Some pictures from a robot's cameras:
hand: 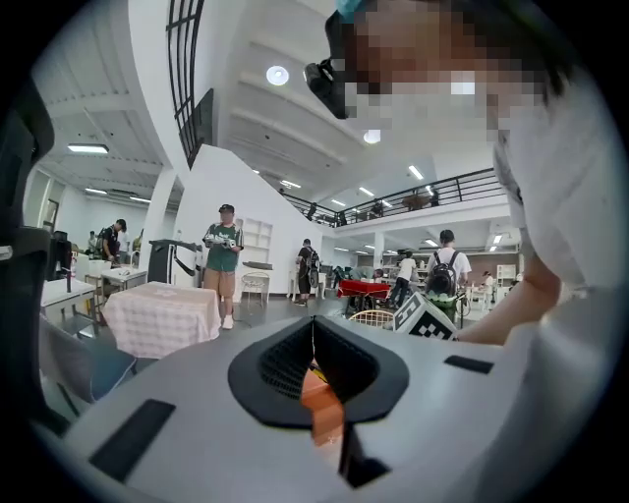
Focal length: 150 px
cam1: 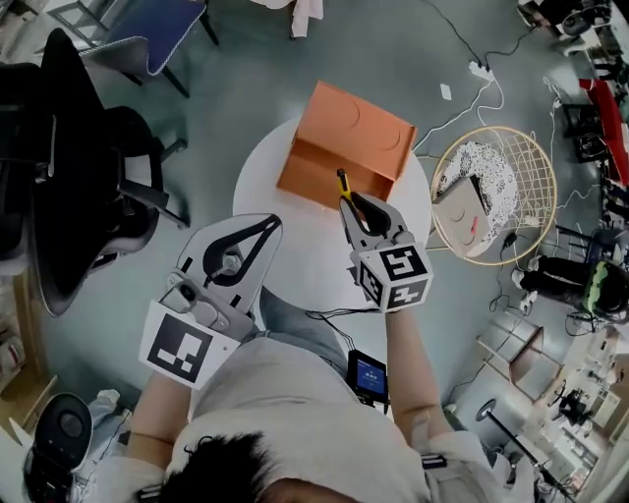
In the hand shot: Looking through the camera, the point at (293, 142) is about 5.57 m away.
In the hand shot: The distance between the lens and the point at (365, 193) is 6.63 m.
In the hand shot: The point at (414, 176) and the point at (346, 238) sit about 3.87 m from each other.
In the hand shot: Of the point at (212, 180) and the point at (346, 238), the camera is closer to the point at (212, 180).
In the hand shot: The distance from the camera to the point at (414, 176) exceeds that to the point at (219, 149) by 1.74 m.
